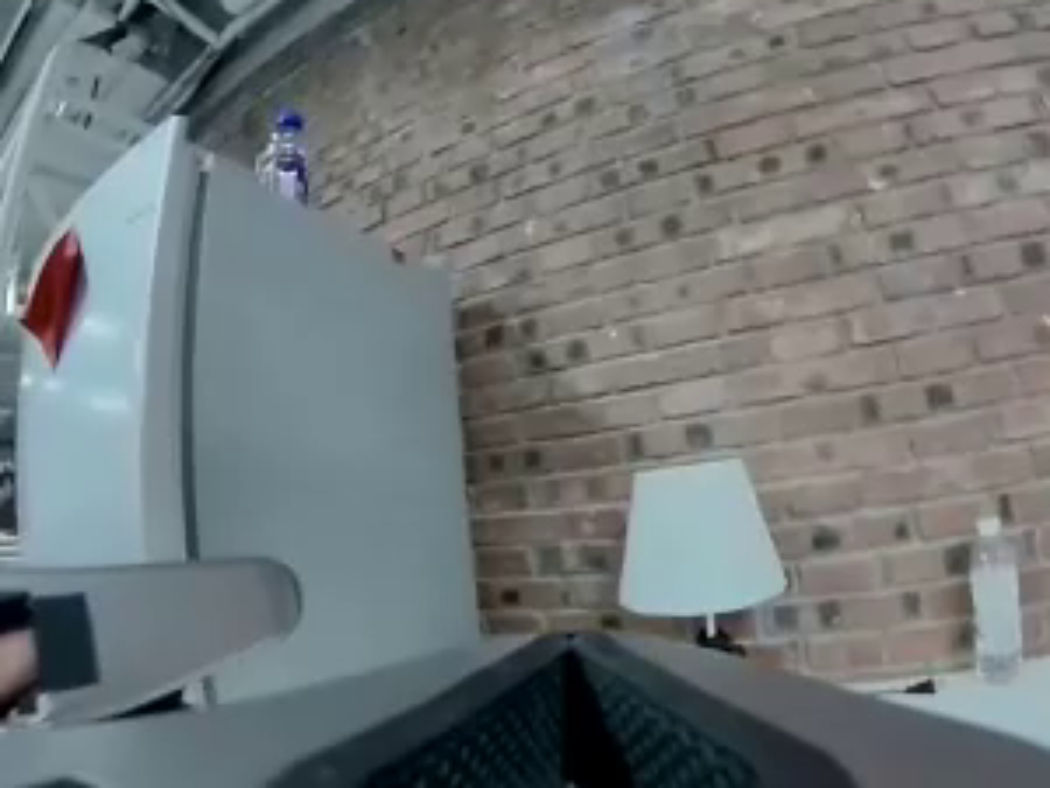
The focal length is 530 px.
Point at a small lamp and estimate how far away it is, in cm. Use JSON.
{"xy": [701, 555], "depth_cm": 57.5}
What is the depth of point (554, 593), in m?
0.858
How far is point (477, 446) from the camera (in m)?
0.948
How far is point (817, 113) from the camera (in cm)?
77.0
